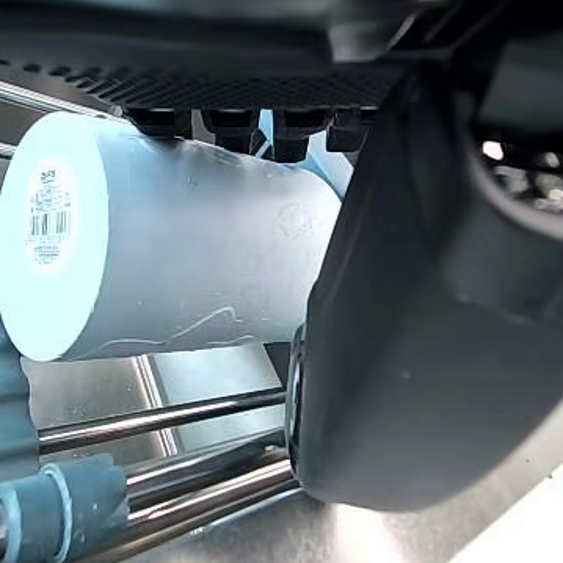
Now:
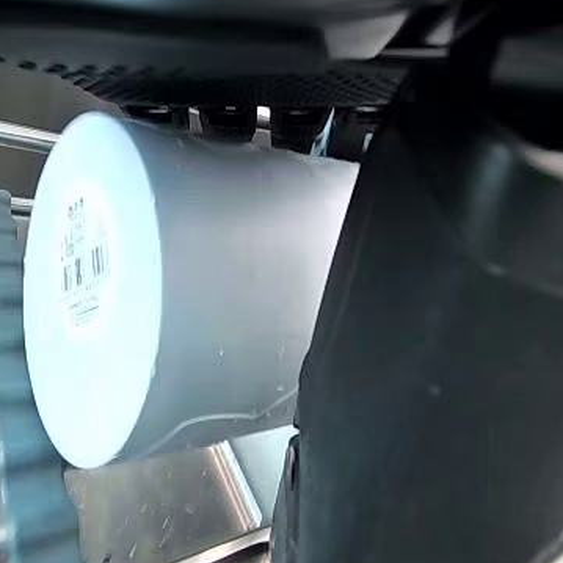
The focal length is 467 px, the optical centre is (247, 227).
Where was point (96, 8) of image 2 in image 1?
on the gripper
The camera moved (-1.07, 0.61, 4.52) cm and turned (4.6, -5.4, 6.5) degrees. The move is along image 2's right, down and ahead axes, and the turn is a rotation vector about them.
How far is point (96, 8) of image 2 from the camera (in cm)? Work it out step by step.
Same point in image 1: it moves with the camera, so can't triangulate
Depth ~ 5.0 cm
